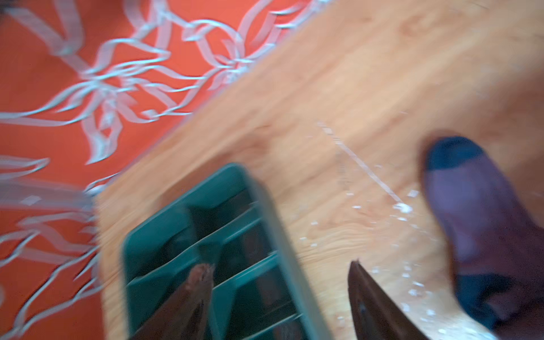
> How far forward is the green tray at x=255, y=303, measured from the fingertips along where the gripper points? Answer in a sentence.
In the gripper's forward direction, the gap from the tips to the green tray at x=255, y=303 measures 103 millimetres.
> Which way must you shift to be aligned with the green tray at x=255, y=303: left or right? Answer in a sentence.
Aligning the TCP with the green tray at x=255, y=303 requires a shift to the left.
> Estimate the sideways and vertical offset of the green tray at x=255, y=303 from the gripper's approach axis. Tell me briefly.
Shift 28 millimetres left and 211 millimetres down.
